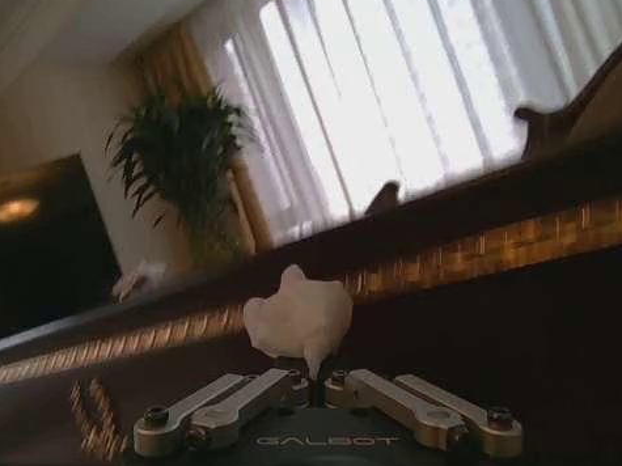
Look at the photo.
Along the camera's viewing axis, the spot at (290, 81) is 2.9 meters out.
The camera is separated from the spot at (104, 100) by 3.1 meters.
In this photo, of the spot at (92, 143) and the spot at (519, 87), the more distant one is the spot at (92, 143).
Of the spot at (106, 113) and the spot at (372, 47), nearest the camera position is the spot at (372, 47).
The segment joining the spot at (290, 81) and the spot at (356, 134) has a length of 0.5 meters.
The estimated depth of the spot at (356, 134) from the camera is 2.7 meters.
